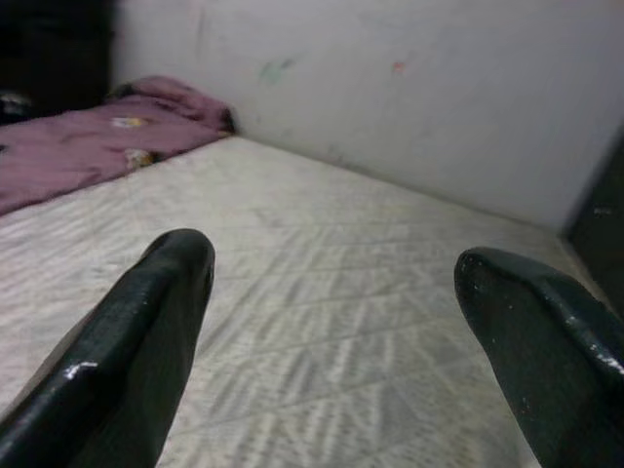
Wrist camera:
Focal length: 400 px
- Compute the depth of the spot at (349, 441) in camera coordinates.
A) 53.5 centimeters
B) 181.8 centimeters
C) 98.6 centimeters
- A
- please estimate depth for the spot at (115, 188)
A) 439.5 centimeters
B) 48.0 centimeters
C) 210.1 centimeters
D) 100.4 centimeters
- D
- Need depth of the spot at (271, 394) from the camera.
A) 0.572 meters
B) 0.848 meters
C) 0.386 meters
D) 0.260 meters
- A
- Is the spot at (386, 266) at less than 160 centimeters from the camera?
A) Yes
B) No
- A
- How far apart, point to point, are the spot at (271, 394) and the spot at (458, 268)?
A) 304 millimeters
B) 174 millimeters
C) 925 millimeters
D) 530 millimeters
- D
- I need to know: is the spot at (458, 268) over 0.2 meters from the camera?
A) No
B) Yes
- A
